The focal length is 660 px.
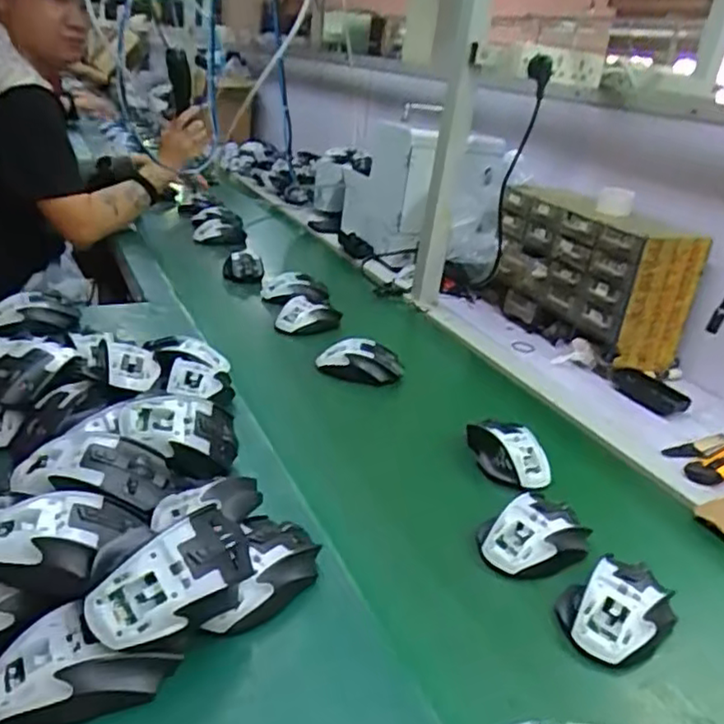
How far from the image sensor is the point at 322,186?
62.34 inches

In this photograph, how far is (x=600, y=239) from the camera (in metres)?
0.981

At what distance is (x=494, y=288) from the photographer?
1245 millimetres

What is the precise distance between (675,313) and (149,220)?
49.15 inches

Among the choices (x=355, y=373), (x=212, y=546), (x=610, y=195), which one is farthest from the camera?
(x=610, y=195)

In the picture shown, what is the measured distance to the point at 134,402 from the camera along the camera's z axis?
0.618 m

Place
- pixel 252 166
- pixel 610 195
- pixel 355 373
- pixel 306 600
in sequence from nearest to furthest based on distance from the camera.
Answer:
pixel 306 600 < pixel 355 373 < pixel 610 195 < pixel 252 166

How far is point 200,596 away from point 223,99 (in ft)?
5.625

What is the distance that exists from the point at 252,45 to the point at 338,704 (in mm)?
2241

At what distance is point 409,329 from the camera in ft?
4.011

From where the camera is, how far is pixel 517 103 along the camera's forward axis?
113.5 cm

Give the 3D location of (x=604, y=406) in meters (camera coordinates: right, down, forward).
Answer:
(0.344, 0.063, 0.941)

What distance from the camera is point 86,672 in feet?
1.319

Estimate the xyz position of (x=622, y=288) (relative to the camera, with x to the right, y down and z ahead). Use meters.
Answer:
(0.376, -0.106, 0.955)

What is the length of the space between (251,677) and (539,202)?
34.31 inches

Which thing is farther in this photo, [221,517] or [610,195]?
[610,195]

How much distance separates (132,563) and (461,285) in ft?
3.150

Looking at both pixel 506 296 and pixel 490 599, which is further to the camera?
pixel 506 296

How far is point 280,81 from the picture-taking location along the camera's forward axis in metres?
1.586

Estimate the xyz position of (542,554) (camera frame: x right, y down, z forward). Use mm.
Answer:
(158, 169, 581)

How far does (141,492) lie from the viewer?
1.737 feet

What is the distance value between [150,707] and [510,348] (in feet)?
2.626

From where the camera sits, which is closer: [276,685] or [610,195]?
[276,685]
